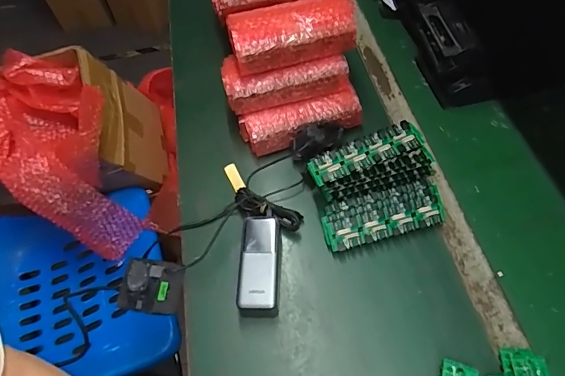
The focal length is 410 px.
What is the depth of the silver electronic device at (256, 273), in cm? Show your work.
Edges: (261, 217), (256, 316)
Actual size: about 14.3 cm
Apparent size = sqrt((261 - 256)^2 + (316 - 217)^2) = 99 px
Depth = focal length * actual size / apparent size = 410 * 14.3 / 99 = 59.2 cm
